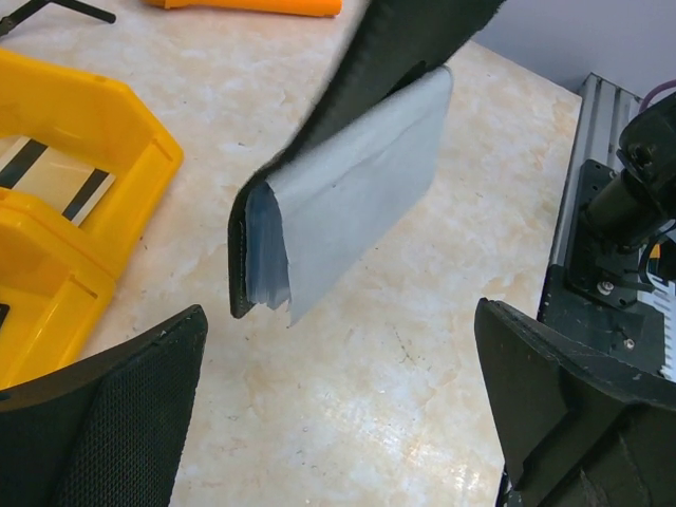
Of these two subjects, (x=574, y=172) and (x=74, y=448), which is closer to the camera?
(x=74, y=448)

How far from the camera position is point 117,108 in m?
0.320

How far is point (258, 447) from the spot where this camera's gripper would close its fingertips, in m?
0.174

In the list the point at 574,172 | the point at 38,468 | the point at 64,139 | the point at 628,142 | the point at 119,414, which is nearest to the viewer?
the point at 38,468

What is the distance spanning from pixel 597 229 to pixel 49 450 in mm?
482

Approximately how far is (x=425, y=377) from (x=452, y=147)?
10.35 inches

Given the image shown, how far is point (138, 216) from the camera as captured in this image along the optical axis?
311 millimetres

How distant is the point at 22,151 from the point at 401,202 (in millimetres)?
304

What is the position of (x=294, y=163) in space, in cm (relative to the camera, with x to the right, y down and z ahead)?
(-1.2, -2.5, 12.5)

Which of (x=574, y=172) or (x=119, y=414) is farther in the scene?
(x=574, y=172)

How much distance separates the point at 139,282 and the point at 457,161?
1.080 ft

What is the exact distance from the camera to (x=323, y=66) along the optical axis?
1.684 ft

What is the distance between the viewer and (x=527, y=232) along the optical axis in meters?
0.443

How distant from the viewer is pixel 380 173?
159 millimetres

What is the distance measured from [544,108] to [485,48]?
0.413 feet

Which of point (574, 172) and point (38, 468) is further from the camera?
point (574, 172)

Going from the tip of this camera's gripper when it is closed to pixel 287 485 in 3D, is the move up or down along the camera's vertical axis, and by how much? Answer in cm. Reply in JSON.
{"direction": "down", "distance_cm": 12.0}

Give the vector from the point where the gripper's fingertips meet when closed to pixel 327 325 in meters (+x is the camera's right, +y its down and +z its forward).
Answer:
(-0.010, 0.034, 0.189)

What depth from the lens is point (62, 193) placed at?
33.3 cm

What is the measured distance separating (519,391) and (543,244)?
1.192ft

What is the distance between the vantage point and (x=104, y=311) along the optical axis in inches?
11.12

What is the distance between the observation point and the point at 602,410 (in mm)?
77

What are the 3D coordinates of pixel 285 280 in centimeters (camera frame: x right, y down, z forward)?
(-1.7, 0.9, 14.6)

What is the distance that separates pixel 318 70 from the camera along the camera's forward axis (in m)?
0.506

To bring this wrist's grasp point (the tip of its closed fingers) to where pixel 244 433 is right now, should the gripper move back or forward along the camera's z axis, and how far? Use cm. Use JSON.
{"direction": "forward", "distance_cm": 13.5}

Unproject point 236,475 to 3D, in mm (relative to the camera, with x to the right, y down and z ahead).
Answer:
(-60, 131, 270)

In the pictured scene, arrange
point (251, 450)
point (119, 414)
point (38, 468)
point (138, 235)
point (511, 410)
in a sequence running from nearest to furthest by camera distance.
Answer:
point (38, 468) < point (119, 414) < point (511, 410) < point (251, 450) < point (138, 235)
